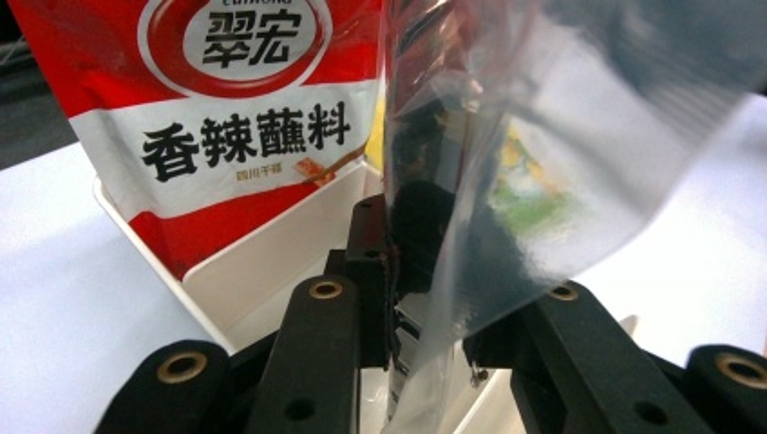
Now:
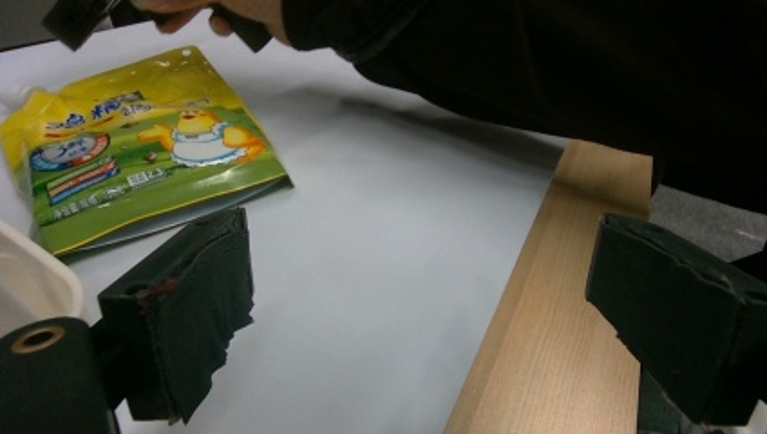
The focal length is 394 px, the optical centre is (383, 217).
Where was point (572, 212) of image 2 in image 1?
out of view
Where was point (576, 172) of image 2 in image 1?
out of view
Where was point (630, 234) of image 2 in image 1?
on the gripper
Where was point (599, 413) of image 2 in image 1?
out of view
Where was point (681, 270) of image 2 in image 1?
on the gripper
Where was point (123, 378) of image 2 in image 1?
on the gripper
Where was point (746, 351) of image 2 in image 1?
on the gripper
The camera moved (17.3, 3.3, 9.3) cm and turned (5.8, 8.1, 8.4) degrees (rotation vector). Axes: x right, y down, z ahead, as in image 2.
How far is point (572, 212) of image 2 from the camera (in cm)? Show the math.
Match in image 1: out of view, so can't triangulate
Estimated depth ≈ 28.9 cm
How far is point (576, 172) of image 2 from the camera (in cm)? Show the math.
Match in image 1: out of view, so can't triangulate
Estimated depth ≈ 32.9 cm
